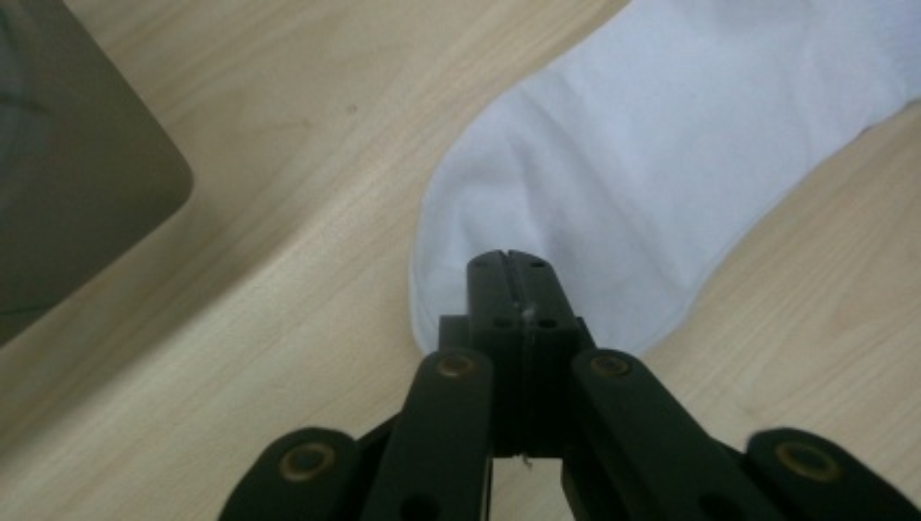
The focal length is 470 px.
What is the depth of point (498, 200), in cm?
14.5
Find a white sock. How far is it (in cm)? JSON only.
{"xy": [617, 168], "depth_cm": 15.5}
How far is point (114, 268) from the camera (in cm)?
14.5
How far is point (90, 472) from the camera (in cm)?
14.4
